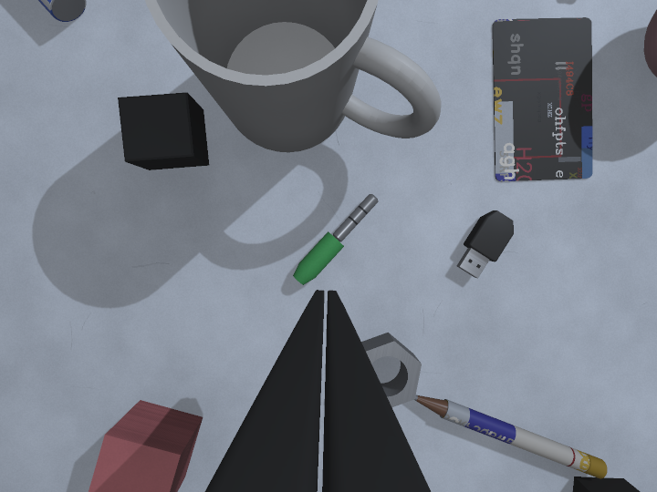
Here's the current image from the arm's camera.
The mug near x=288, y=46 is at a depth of 0.198 m.
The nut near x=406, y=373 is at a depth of 0.197 m.
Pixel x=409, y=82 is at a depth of 0.124 m.
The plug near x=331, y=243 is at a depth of 0.195 m.
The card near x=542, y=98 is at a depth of 0.207 m.
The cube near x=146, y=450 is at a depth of 0.173 m.
